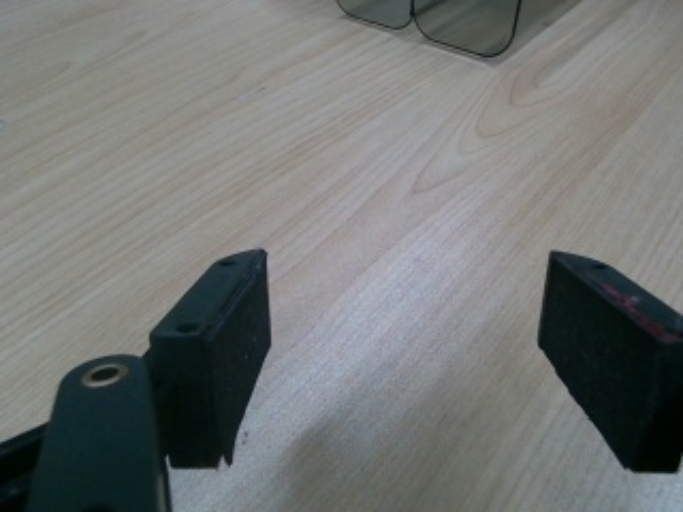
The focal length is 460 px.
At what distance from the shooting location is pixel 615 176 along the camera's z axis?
174mm

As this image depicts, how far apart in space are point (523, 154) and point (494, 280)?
0.068 meters

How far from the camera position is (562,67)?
0.229 meters

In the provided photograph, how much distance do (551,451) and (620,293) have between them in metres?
0.056

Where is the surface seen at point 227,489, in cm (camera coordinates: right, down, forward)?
(-2.8, 5.7, 11.4)

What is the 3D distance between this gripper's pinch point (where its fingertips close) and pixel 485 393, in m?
0.040

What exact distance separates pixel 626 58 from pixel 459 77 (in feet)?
0.287

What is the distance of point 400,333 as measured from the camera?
0.138m

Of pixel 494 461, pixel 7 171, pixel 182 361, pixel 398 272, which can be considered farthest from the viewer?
pixel 7 171

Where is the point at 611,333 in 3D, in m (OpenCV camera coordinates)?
(0.044, 0.013, 0.074)

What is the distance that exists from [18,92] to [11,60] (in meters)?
0.041

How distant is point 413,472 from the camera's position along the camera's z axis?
0.371 feet

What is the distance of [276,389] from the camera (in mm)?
130

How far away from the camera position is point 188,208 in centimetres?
18.0

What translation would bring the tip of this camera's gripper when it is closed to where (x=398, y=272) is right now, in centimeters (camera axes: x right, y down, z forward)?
(0.4, -0.2, 4.0)

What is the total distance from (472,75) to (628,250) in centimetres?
12.2

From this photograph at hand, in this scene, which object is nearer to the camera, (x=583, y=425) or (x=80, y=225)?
(x=583, y=425)

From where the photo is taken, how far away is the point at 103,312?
15.1 cm

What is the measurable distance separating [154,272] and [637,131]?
7.89 inches

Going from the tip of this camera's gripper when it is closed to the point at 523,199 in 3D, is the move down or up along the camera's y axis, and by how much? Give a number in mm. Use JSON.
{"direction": "up", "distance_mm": 29}

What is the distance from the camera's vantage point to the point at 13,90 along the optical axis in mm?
247

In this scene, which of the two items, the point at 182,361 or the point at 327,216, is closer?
the point at 182,361

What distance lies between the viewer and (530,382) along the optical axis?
12.5cm

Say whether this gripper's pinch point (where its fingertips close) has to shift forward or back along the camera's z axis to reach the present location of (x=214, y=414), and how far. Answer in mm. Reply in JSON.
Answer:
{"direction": "back", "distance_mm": 43}

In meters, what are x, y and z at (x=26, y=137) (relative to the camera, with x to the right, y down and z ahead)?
(-0.144, -0.054, 0.217)

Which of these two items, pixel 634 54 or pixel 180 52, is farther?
pixel 180 52

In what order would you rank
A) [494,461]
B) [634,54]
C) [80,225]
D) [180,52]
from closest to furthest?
1. [494,461]
2. [80,225]
3. [634,54]
4. [180,52]
